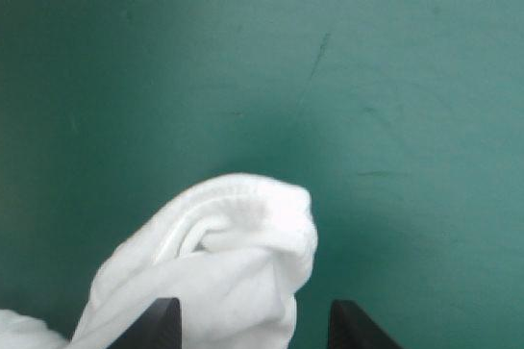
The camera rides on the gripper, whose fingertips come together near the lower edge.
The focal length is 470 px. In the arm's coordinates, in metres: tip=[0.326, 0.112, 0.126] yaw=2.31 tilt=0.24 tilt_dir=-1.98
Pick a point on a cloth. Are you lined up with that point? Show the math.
Cloth: at (229, 247)
Spot straight below the gripper: (257, 316)
Gap right in the picture: about -0.009 m
Gap up in the picture: about 0.018 m
Picture right, in the arm's axes = (cos(yaw), sin(yaw)) = (cos(2.31), sin(2.31)) = (-0.674, 0.739)
Picture up, in the arm's axes = (-sin(yaw), cos(yaw)) = (-0.739, -0.674)
Move = gap right * picture right + gap up * picture up = -0.009 * (-0.674, 0.739) + 0.018 * (-0.739, -0.674) = (-0.007, -0.019) m
Goal = tip + move = (0.326, 0.112) + (-0.007, -0.019) = (0.319, 0.093) m
Length of the move = sqrt((-0.007)^2 + (-0.019)^2) = 0.02025 m
Lined up (within 0.02 m)? 0.02025 >= 0.02, so no
